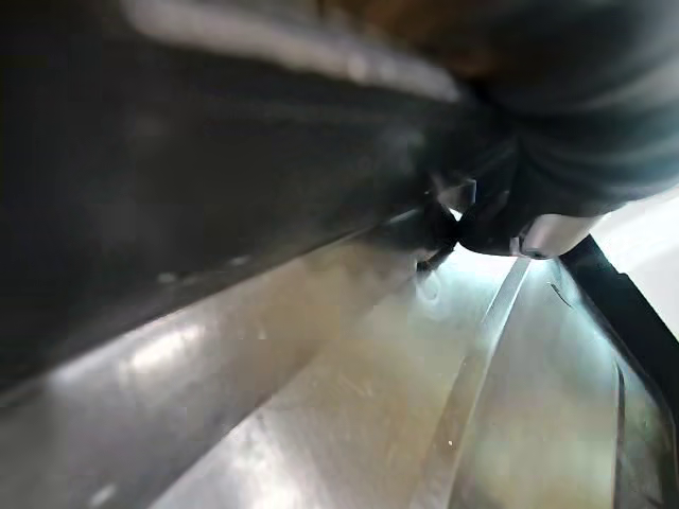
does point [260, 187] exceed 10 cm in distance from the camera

No

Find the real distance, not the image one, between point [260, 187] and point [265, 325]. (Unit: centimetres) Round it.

3 cm

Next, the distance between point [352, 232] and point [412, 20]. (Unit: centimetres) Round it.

5 cm

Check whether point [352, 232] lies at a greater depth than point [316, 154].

Yes

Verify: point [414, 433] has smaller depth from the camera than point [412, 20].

No

